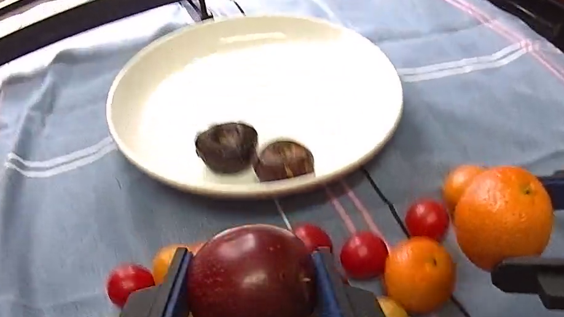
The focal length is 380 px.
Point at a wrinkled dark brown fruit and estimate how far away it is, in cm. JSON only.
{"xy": [227, 148], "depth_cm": 26.7}
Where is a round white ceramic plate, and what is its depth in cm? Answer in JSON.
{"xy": [309, 82], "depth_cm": 35.5}
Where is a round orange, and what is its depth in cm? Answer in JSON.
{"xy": [503, 215], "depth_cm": 11.6}
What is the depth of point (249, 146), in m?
0.270
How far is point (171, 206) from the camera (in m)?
0.271
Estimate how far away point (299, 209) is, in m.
0.262
